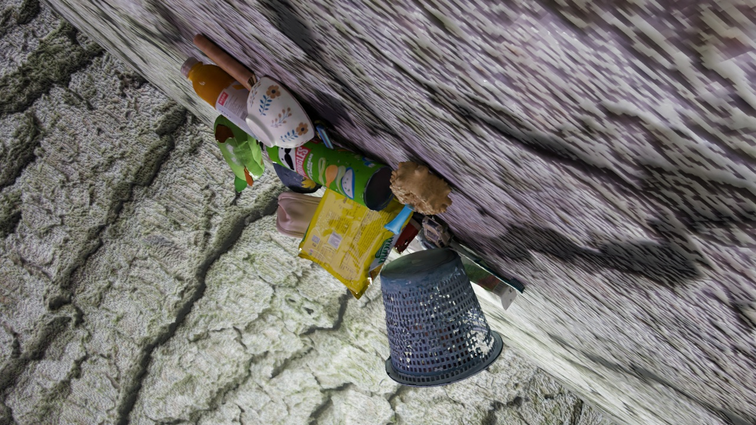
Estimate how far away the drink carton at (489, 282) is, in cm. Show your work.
Opposite edges: (461, 259), (517, 295)
True size parallel to the image plane: about 12.8 cm
Size in pixels = sqrt((517 - 461)^2 + (295 - 259)^2) = 67 px
Focal length: about 540 px
Depth = focal length * true size / size in pixels = 540 * 12.8 / 67 = 103.2 cm
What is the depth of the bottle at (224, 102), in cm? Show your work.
Opposite edges: (181, 72), (252, 132)
True size parallel to the image plane: about 16.5 cm
Size in pixels = sqrt((252 - 181)^2 + (132 - 72)^2) = 93 px
Depth = focal length * true size / size in pixels = 540 * 16.5 / 93 = 95.8 cm
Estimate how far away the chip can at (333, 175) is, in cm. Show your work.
Opposite edges: (265, 148), (395, 209)
True size parallel to the image plane: about 22.4 cm
Size in pixels = sqrt((395 - 265)^2 + (209 - 148)^2) = 144 px
Depth = focal length * true size / size in pixels = 540 * 22.4 / 144 = 84.0 cm
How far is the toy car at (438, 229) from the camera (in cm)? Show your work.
Opposite edges: (432, 216), (432, 248)
True size parallel to the image plane: about 5.5 cm
Size in pixels = 248 - 216 = 32 px
Depth = focal length * true size / size in pixels = 540 * 5.5 / 32 = 92.8 cm
